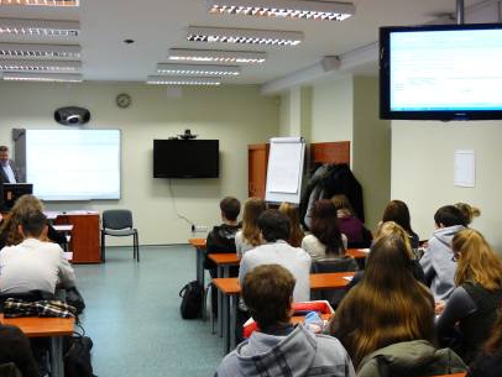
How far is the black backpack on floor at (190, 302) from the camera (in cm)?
583.6
